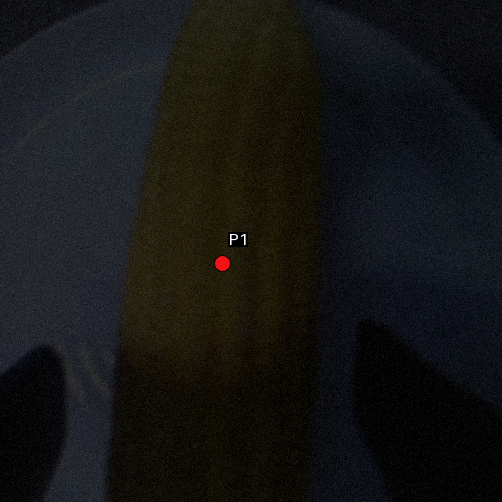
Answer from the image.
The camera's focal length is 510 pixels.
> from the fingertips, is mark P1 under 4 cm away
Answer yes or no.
yes
